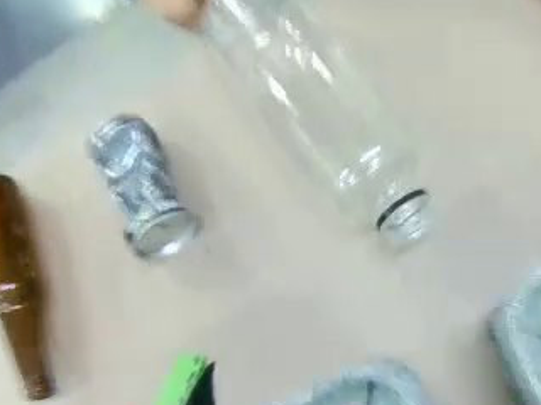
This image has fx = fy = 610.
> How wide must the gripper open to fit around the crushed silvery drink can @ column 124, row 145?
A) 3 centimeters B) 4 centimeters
B) 4 centimeters
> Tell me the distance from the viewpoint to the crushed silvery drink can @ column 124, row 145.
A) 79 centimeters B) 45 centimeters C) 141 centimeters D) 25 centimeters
B) 45 centimeters
